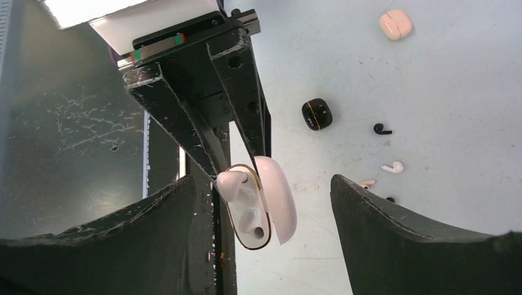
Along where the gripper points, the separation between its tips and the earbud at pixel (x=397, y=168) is 16.2 cm.
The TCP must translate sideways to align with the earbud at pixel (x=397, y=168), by 21.7 cm right.
